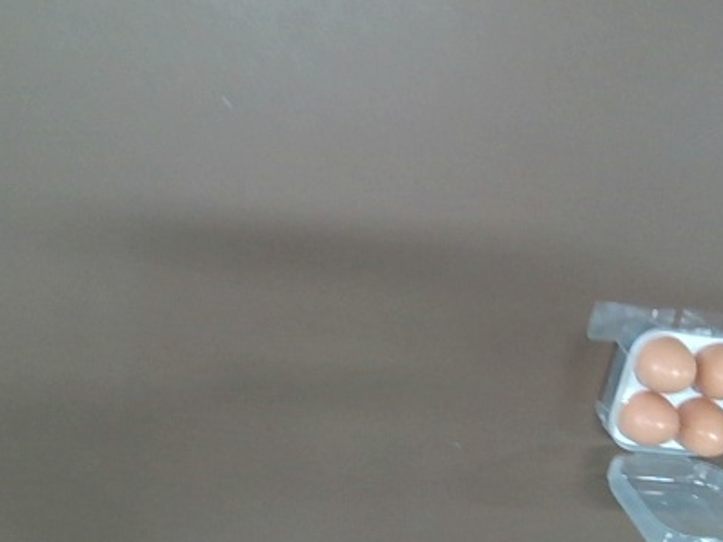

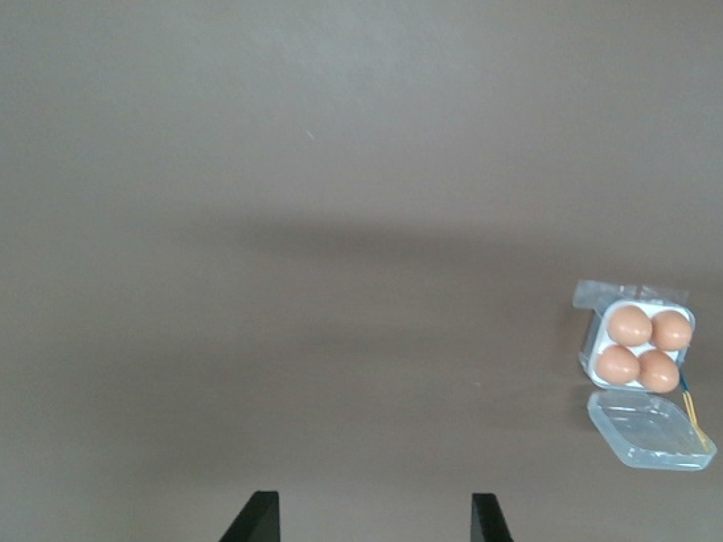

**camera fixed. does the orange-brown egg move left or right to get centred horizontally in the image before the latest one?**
Left

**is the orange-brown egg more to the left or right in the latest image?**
Right

